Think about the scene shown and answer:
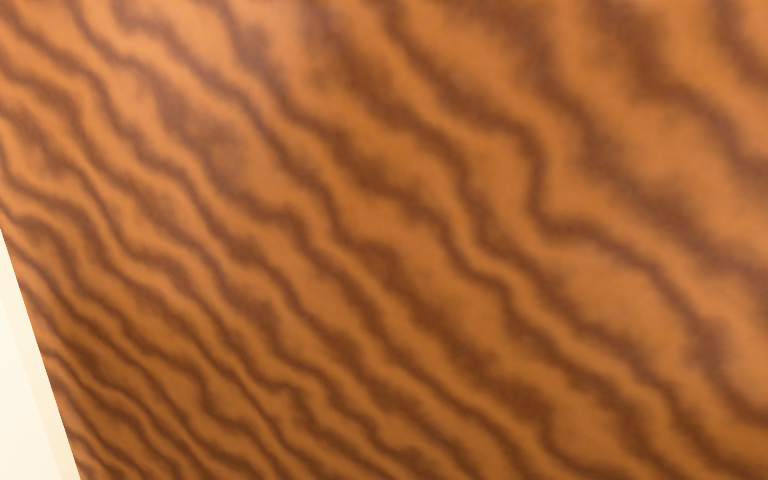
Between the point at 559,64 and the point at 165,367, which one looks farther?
the point at 165,367

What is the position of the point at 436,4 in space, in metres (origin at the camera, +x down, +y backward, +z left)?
(-0.121, -0.233, -0.027)

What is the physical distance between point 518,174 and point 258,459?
0.32 meters

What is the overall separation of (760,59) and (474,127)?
0.13 m

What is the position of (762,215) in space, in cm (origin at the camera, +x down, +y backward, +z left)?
(-1.2, -22.2, -18.6)

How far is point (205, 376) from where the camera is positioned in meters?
0.37

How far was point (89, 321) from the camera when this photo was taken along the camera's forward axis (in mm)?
390

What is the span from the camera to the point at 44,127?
1.095 ft

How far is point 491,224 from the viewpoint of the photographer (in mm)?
262

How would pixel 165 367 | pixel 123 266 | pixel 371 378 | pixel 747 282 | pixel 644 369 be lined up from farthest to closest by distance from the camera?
pixel 165 367, pixel 123 266, pixel 371 378, pixel 644 369, pixel 747 282

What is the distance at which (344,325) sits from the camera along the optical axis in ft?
1.03

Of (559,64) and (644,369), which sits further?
(644,369)

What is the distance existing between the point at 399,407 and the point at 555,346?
11.9 centimetres

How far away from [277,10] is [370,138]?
0.09 metres

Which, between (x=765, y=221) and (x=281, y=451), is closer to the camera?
(x=765, y=221)

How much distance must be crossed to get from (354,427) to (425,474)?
0.207ft

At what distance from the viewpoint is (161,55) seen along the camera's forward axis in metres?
0.29

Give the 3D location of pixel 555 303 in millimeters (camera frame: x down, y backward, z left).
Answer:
(37, -267, -101)

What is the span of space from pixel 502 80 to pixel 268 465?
13.85 inches

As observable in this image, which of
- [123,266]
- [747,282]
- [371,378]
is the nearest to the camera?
[747,282]

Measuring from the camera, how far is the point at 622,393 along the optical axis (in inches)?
10.76

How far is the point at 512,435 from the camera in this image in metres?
0.31

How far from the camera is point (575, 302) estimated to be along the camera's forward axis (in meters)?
0.26
